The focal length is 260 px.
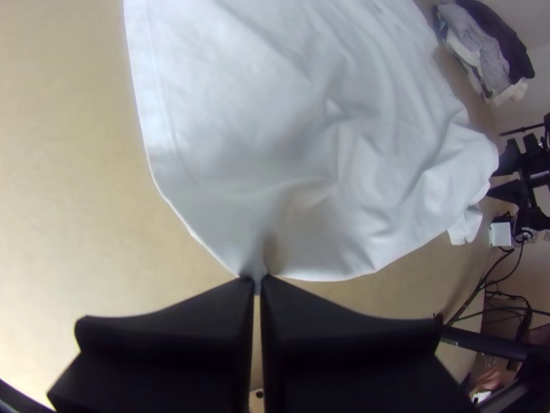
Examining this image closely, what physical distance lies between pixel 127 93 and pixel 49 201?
11.8 centimetres

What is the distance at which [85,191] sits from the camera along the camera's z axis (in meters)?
0.176

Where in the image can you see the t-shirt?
(274, 114)

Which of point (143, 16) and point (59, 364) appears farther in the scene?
point (143, 16)

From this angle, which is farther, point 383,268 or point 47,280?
point 383,268

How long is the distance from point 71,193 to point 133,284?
0.308ft

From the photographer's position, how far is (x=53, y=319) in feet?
0.497

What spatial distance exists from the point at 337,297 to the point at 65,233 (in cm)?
27.1

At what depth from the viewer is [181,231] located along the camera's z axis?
20.8 cm

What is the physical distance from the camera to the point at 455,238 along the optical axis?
371 mm

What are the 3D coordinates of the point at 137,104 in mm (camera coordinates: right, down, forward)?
(-121, -92, 199)

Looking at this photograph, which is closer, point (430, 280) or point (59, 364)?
point (59, 364)

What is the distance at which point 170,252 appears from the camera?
0.665 ft

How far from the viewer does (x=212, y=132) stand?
0.723ft

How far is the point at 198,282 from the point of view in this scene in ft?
0.689

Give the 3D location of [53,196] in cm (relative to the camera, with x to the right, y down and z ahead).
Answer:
(-18.5, -0.9, 16.3)

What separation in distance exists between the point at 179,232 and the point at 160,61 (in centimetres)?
15.9

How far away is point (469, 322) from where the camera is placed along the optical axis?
0.414 meters
